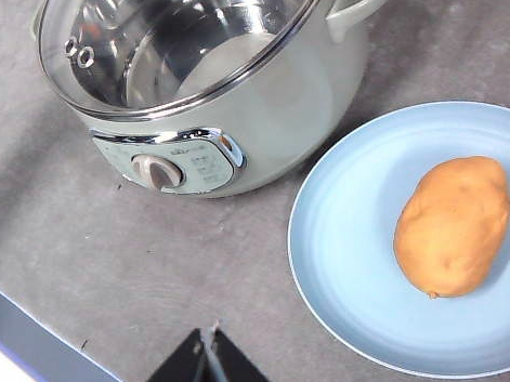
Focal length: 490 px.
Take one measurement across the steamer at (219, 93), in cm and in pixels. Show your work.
True span ~ 22.7 cm
Opposite edges: (57, 93), (355, 93)
Span in pixels = 355 - 57 = 298 px
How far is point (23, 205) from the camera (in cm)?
53.6
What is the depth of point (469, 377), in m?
0.296
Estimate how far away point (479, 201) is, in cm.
29.5
